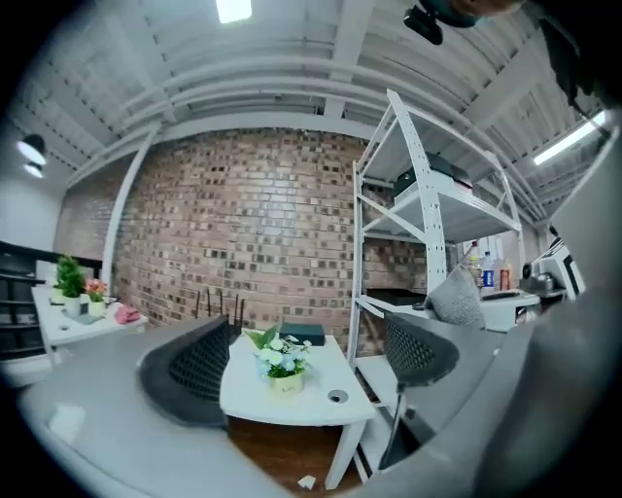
- estimated depth of the surface at (361, 131): 1132 millimetres
- the surface at (277, 175) range from camera: 995 millimetres
- the surface at (311, 240) or the surface at (329, 145) nearer camera: The surface at (311, 240)
- the surface at (226, 142) depth value: 1020 millimetres
